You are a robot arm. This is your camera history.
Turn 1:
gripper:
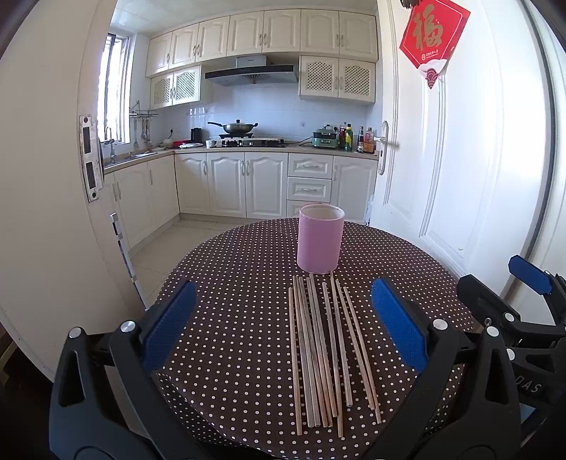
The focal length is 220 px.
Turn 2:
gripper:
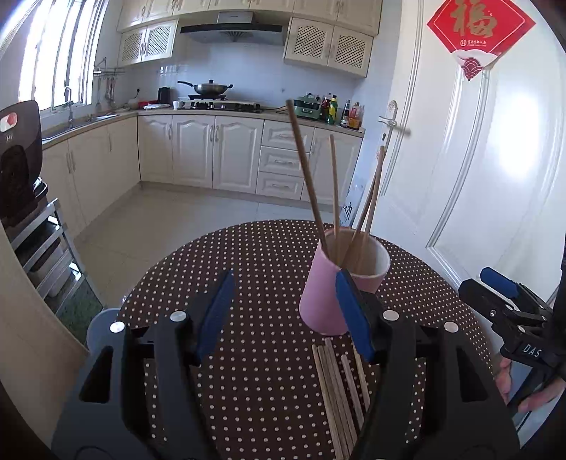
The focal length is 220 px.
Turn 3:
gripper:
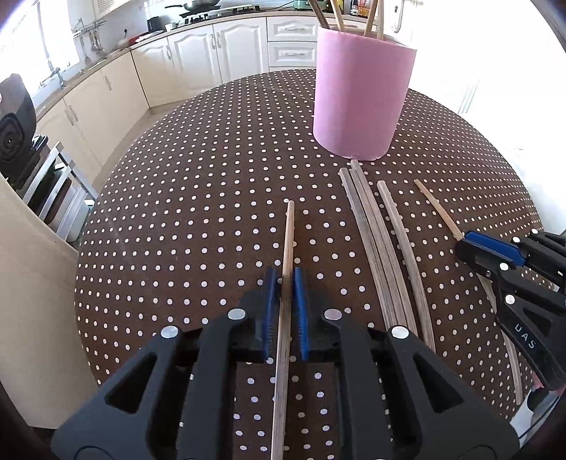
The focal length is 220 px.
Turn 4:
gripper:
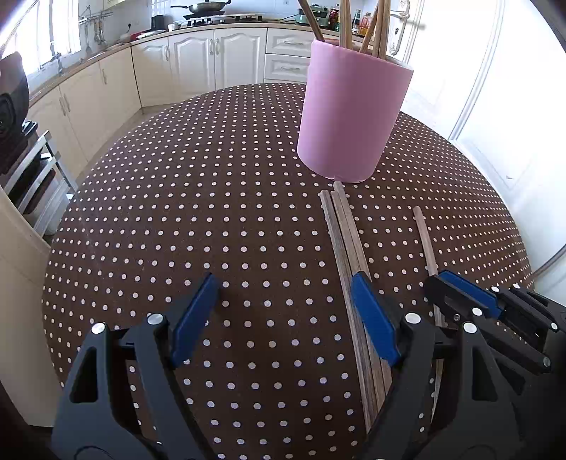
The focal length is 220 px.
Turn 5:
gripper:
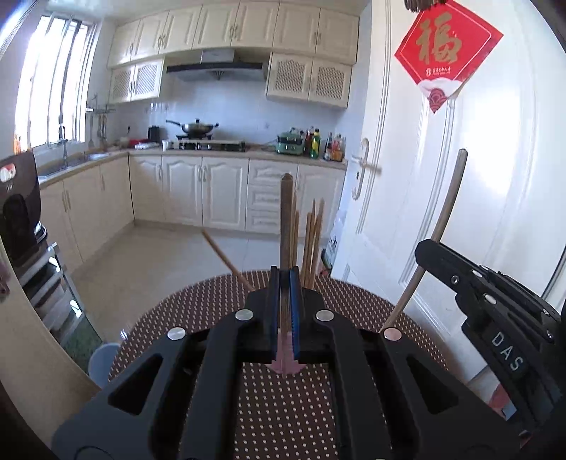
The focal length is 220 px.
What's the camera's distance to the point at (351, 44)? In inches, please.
Maybe 54.4 inches.
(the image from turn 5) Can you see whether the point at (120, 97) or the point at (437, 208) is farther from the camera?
I'd go with the point at (120, 97).
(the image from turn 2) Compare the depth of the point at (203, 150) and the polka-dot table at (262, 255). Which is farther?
The more distant is the point at (203, 150).
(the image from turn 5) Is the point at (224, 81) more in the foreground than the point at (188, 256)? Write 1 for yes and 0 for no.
0
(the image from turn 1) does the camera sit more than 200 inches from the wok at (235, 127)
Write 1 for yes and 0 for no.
0
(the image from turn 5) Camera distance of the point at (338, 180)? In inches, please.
68.1 inches.
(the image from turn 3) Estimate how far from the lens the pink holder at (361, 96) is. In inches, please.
5.1 inches or so.
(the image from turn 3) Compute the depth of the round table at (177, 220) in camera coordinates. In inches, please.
That's 5.7 inches.
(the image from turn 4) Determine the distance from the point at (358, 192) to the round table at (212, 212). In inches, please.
Approximately 4.5 inches.
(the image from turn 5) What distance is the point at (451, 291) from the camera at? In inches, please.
Roughly 14.3 inches from the viewpoint.
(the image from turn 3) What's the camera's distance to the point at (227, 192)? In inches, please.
Around 6.2 inches.
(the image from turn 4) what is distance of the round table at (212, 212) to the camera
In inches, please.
Somewhere near 5.6 inches.
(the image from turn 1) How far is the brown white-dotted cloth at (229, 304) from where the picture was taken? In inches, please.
Looks like 11.8 inches.
